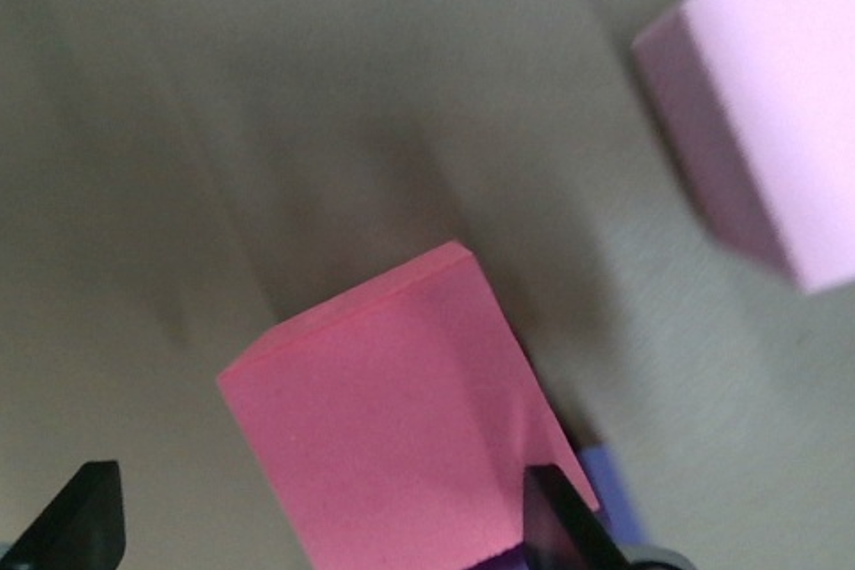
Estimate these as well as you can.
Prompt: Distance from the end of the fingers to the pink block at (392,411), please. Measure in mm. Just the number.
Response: 31

